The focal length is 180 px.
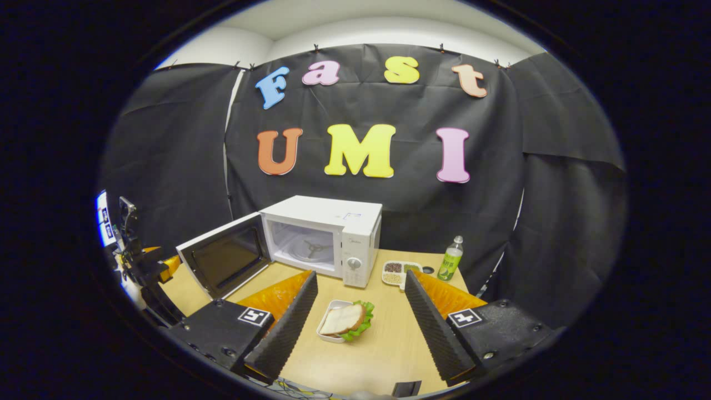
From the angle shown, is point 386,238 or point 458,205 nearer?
point 458,205

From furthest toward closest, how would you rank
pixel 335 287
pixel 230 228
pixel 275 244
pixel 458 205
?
pixel 458 205 → pixel 275 244 → pixel 335 287 → pixel 230 228

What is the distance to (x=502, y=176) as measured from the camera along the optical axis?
71.5cm

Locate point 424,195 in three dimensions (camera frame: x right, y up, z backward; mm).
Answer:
(332, 47, -850)

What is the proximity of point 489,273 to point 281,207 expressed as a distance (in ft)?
4.37

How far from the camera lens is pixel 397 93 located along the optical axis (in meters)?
0.75

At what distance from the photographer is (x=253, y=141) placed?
940 millimetres

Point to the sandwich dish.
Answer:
(341, 321)

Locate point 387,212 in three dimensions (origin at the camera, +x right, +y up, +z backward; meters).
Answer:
(0.150, -0.049, -0.913)

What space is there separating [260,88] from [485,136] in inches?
55.55

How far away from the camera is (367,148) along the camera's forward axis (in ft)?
2.86

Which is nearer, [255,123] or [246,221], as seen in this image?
[246,221]

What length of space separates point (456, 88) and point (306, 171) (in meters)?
1.01

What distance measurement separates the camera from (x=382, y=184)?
34.97 inches

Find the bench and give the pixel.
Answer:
[383, 344]

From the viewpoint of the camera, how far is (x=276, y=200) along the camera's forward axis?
3.359ft

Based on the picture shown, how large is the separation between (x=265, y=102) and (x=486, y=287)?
211.7cm

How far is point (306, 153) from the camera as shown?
0.92 metres

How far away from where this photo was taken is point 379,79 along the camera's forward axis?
745 millimetres
